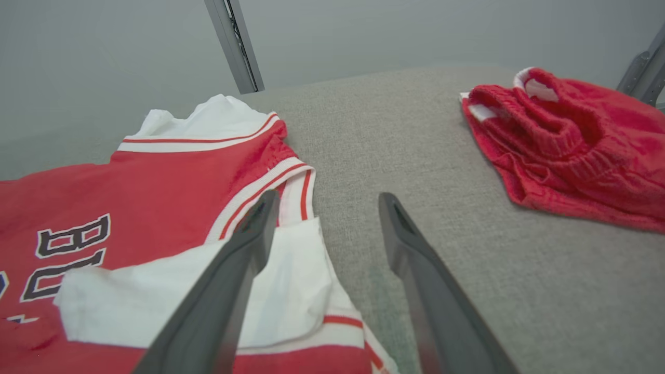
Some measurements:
Find the distance between the garment located at column 156, row 191 and the camera. Give it in mm.
187 millimetres
Estimate the camera's range to the spot at column 511, row 250. Give it in mm.
139 millimetres
Would the spot at column 542, row 292 be more than 49 millimetres from the camera in this shot? Return a boolean.
true
How far away from the viewer does the spot at column 334, row 198 sit? Give it in mm.
176 millimetres
what depth is the spot at column 91, row 231 at
Give it in mm.
172 millimetres
Out of the spot at column 268, row 227 and the spot at column 130, row 172, which one is the farther away?
the spot at column 130, row 172
